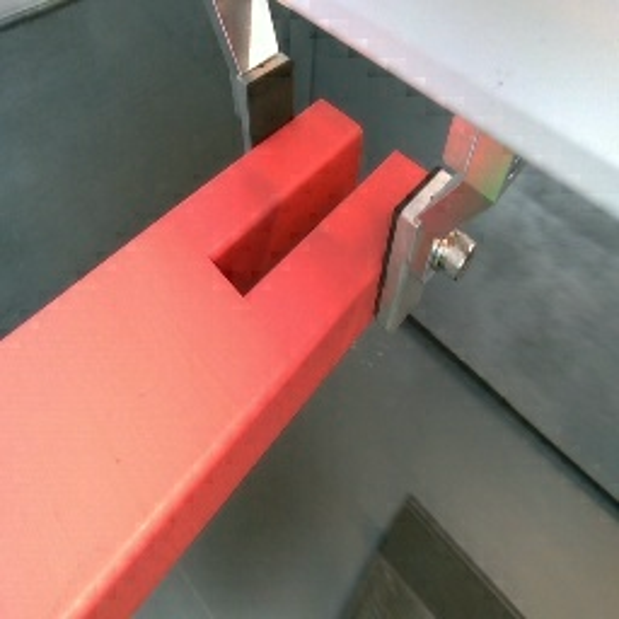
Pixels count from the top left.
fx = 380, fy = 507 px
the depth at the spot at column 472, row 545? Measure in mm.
It's 282 millimetres away.
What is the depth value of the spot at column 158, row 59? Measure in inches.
Somewhere near 12.2 inches.
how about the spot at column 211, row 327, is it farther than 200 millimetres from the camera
no
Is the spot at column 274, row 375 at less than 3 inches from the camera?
no
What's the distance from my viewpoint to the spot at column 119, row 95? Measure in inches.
Maybe 11.6 inches.
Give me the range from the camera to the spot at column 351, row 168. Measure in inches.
Approximately 6.4 inches.
